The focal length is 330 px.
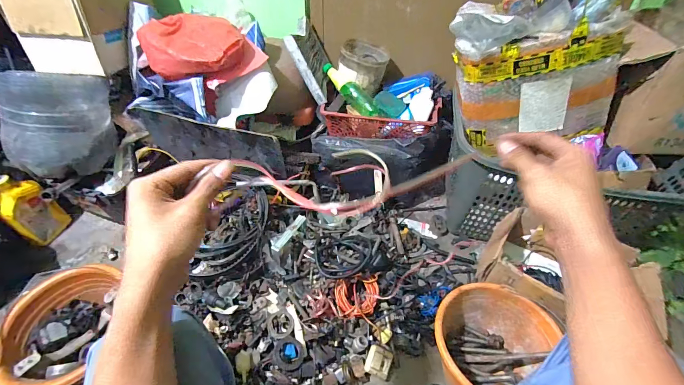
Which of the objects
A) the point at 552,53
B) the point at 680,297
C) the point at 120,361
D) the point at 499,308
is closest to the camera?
the point at 120,361

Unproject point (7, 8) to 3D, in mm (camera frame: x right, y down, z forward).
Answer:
(-738, -404, 727)

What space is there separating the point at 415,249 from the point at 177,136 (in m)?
0.752

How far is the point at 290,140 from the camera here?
1025mm

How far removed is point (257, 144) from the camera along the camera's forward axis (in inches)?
35.20

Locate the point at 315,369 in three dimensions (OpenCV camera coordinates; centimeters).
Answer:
(-5.9, 39.0, 72.9)

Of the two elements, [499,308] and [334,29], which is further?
[334,29]

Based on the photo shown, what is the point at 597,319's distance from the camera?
0.892ft

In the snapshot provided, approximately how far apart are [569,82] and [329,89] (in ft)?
1.966

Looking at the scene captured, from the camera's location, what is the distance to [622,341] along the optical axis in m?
0.259

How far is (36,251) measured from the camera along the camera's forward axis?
0.918m

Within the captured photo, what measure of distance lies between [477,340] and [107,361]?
752mm

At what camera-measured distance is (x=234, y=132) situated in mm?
816

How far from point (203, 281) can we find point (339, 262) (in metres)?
0.341

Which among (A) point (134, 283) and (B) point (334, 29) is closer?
(A) point (134, 283)

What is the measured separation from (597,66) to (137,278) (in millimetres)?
886

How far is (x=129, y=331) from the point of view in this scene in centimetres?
25.5

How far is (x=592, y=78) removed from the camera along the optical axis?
0.715m

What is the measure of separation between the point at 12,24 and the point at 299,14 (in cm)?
67.8

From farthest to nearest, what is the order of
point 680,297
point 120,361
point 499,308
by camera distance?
1. point 680,297
2. point 499,308
3. point 120,361

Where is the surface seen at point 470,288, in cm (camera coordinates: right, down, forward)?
(28.8, 21.5, 73.8)

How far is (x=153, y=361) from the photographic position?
0.262m

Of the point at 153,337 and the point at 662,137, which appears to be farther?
the point at 662,137
